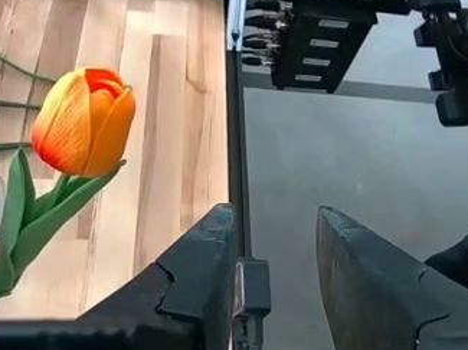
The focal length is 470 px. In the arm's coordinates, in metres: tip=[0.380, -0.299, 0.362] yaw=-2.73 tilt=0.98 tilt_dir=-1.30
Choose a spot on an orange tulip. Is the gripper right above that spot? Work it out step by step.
Orange tulip: at (81, 128)
Spot straight below the gripper: below the picture
Gap right in the picture ~ -0.058 m
Gap up in the picture ~ 0.052 m
Picture right, in the arm's axes = (cos(yaw), sin(yaw)) = (cos(-2.73), sin(-2.73)) = (-0.916, -0.400)
Picture up, in the arm's axes = (-sin(yaw), cos(yaw)) = (0.400, -0.916)
Move = gap right * picture right + gap up * picture up = -0.058 * (-0.916, -0.400) + 0.052 * (0.400, -0.916) = (0.074, -0.024) m
Goal = tip + move = (0.380, -0.299) + (0.074, -0.024) = (0.454, -0.323) m
Distance to move = sqrt(0.074**2 + (-0.024)**2) = 0.078 m
Lined up (within 0.02 m)? 0.078 >= 0.02, so no
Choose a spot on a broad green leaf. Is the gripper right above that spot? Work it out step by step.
Broad green leaf: at (20, 187)
Spot straight below the gripper: below the picture
Gap right in the picture ~ -0.086 m
Gap up in the picture ~ 0.051 m
Picture right, in the arm's axes = (cos(yaw), sin(yaw)) = (cos(-2.73), sin(-2.73)) = (-0.916, -0.400)
Picture up, in the arm's axes = (-sin(yaw), cos(yaw)) = (0.400, -0.916)
Move = gap right * picture right + gap up * picture up = -0.086 * (-0.916, -0.400) + 0.051 * (0.400, -0.916) = (0.099, -0.012) m
Goal = tip + move = (0.380, -0.299) + (0.099, -0.012) = (0.479, -0.311) m
Distance to move = sqrt(0.099**2 + (-0.012)**2) = 0.100 m
Lined up (within 0.02 m)? 0.100 >= 0.02, so no
